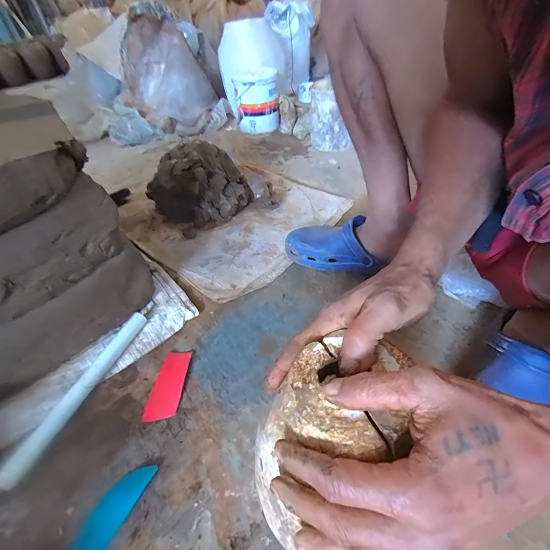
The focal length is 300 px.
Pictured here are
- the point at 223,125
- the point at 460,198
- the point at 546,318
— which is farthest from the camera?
the point at 223,125

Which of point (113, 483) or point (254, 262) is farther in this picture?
point (254, 262)

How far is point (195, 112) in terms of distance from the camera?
4.107 ft

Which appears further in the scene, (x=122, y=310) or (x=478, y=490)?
(x=122, y=310)

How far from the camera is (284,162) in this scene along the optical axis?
993mm

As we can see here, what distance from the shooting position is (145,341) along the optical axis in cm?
51.3

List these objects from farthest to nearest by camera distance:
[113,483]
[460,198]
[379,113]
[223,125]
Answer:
[223,125]
[379,113]
[113,483]
[460,198]

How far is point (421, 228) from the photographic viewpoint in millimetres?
273

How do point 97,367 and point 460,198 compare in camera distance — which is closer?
point 460,198

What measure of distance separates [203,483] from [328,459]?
0.274 m

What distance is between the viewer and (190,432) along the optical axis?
40.8 centimetres

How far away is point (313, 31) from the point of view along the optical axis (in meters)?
1.475

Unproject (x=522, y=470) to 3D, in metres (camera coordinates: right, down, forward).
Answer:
(0.124, 0.098, 0.149)

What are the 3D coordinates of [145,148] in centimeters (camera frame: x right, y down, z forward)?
(-51.9, -51.1, 119.4)

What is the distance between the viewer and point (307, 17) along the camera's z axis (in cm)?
139.1

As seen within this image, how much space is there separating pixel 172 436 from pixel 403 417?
1.113ft

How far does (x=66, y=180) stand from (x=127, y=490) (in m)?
0.392

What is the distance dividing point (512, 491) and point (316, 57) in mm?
1859

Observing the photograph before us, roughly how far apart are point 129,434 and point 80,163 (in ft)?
1.234

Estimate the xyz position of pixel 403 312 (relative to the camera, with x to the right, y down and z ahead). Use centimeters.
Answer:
(9.7, 2.8, 22.4)

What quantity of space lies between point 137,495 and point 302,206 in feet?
2.153

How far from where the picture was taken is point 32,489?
0.373 meters

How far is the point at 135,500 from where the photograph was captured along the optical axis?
0.356 meters
